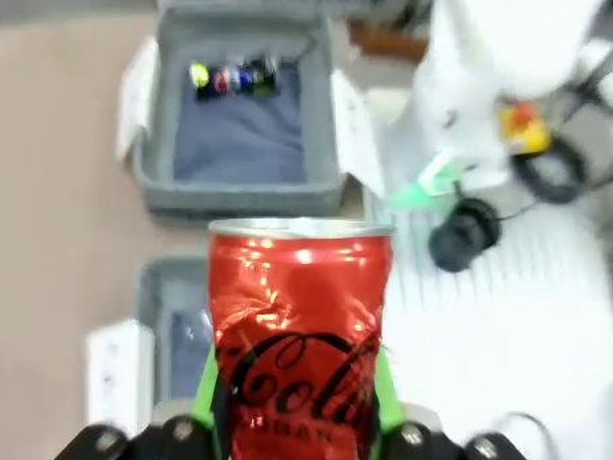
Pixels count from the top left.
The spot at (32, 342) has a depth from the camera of 18.7 in.
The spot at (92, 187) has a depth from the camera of 22.6 in.
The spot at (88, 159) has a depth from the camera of 23.3 in.
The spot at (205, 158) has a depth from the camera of 23.1 in.
